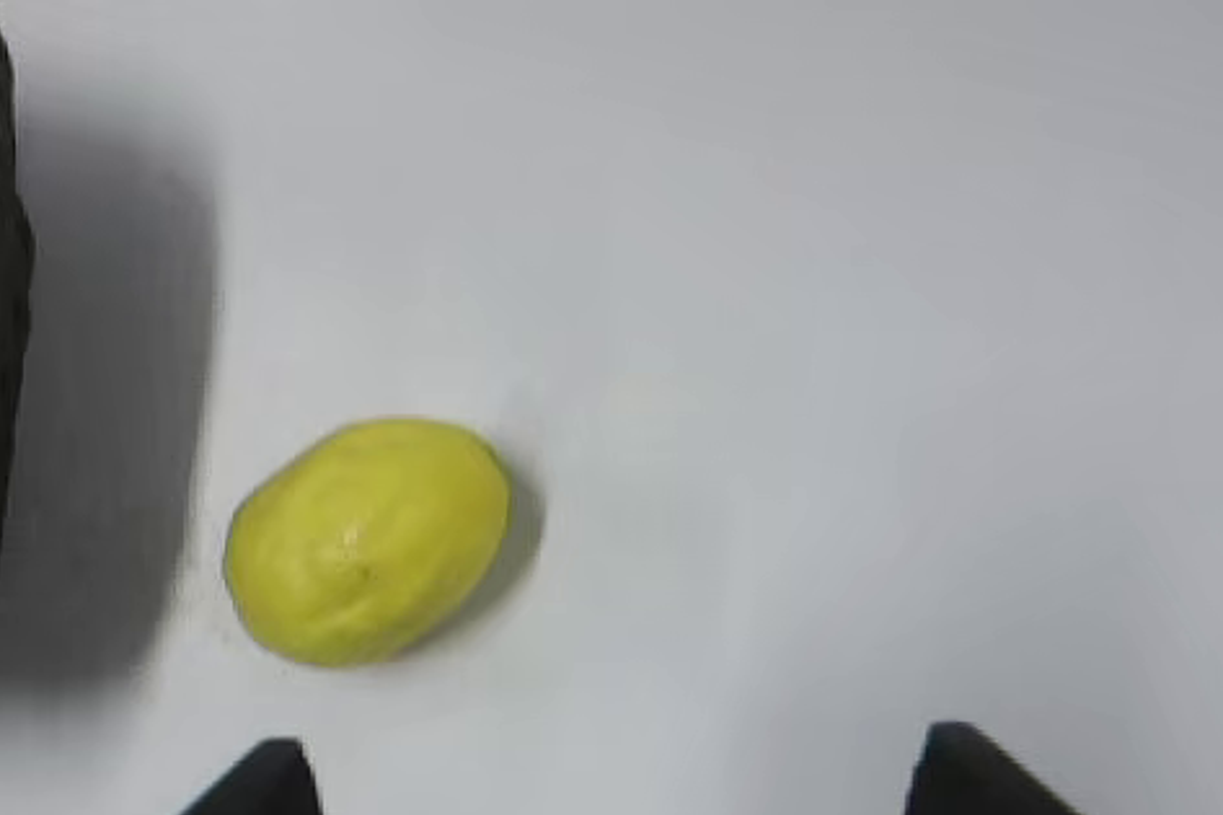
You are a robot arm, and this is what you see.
Width of the lemon please. Answer in cm. A rough figure will do.
8 cm.

How far from the camera would you say the lemon is (cm)? A rough figure will do.
32 cm.

